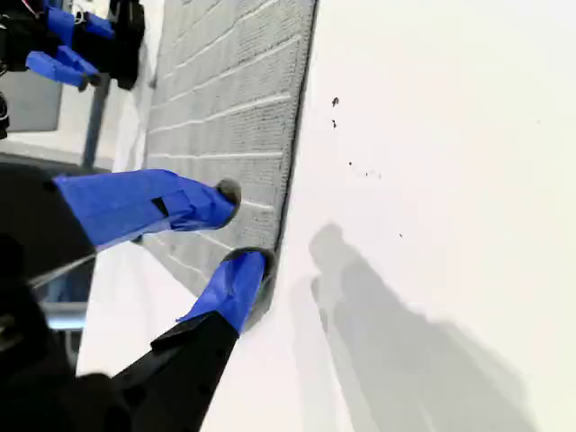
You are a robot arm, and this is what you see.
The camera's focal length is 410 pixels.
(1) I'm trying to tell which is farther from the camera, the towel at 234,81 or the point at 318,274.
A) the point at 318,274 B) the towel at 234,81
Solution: B
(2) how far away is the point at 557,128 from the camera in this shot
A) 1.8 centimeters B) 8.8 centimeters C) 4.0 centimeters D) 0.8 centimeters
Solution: B
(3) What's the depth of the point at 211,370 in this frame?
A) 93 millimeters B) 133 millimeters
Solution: A
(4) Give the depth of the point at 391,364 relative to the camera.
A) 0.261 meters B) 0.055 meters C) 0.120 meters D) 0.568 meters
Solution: C
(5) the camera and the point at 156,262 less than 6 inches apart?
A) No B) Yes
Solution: A
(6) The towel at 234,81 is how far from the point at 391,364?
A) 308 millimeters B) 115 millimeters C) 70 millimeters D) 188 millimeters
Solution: D
